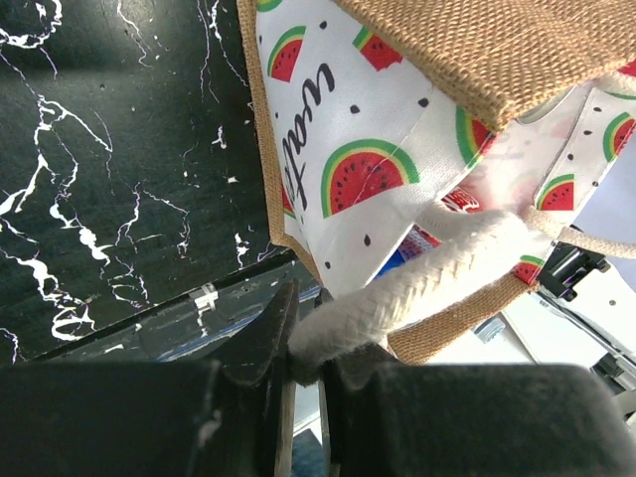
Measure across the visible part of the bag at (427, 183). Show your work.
True span ≈ 21.9 cm
Endpoints: (265, 183), (599, 183)
Span in pixels = 599 − 265 = 334 px
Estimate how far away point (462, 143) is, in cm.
12.4
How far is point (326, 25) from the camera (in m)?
0.159
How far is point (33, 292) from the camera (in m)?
0.241
